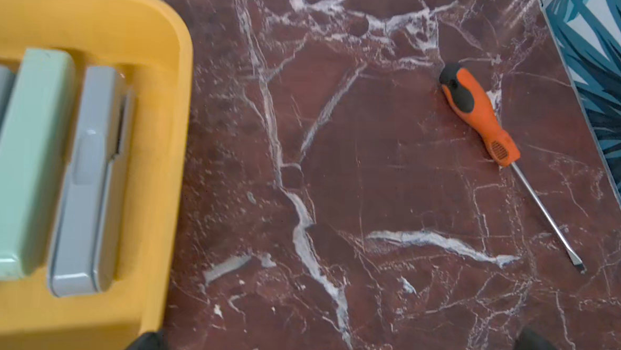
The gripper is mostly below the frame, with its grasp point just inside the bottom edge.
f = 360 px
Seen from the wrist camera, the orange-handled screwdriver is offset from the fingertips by 119 mm right.
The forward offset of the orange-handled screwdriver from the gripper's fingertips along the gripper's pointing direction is 246 mm.
